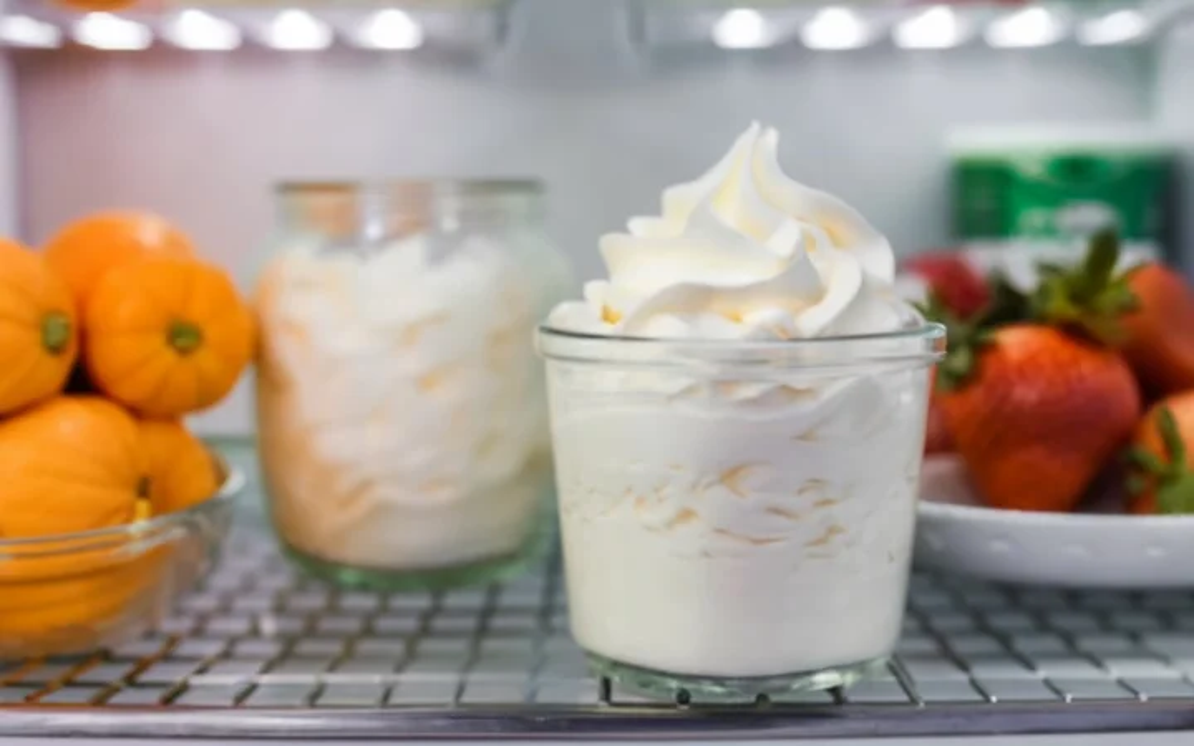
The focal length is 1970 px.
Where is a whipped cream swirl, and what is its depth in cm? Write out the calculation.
Pixel: (743, 262)
Endpoints: (551, 315), (889, 252)
Size in pixels = √((889 - 551)² + (315 - 252)²) = 344 px
Real size ≈ 7.4 cm
Depth = focal length · real size / size in pixels = 1970 · 7.4 / 344 = 42.4 cm
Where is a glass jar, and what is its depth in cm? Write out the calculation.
Pixel: (407, 380)
Endpoints: (403, 589), (410, 184)
Size in pixels = √((410 - 403)² + (589 - 184)²) = 405 px
Real size ≈ 10.0 cm
Depth = focal length · real size / size in pixels = 1970 · 10.0 / 405 = 48.6 cm
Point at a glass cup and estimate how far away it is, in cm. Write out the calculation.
Pixel: (737, 504)
Endpoints: (567, 574), (922, 428)
Size in pixels = √((922 - 567)² + (574 - 428)²) = 384 px
Real size ≈ 7.9 cm
Depth = focal length · real size / size in pixels = 1970 · 7.9 / 384 = 40.5 cm
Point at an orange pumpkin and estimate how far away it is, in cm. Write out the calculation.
Pixel: (166, 335)
Endpoints: (87, 335), (252, 335)
Size in pixels = 252 - 87 = 165 px
Real size ≈ 3.9 cm
Depth = focal length · real size / size in pixels = 1970 · 3.9 / 165 = 46.6 cm
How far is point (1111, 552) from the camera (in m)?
0.45
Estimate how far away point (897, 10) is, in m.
0.56
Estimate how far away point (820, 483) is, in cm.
40.3
